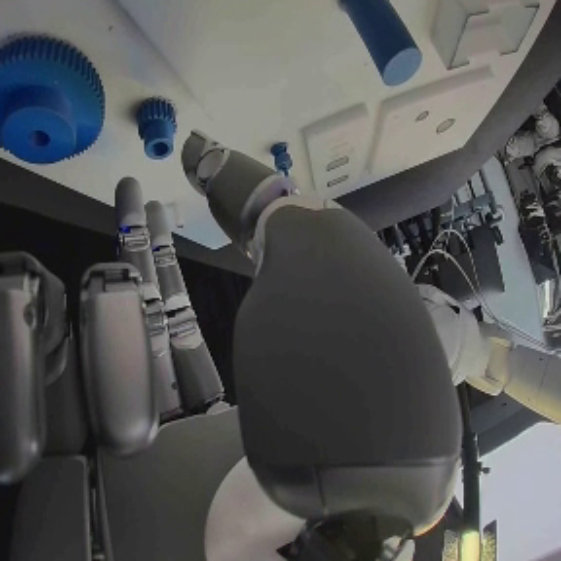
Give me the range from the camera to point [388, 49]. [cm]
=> 7.3 centimeters.
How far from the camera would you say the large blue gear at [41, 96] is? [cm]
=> 6.3 centimeters.
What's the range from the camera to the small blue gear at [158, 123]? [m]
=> 0.110 meters.
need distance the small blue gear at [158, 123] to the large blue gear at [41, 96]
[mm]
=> 57 millimeters.
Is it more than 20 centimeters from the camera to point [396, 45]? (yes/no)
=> No.
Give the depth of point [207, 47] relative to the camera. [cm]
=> 8.6 centimeters.
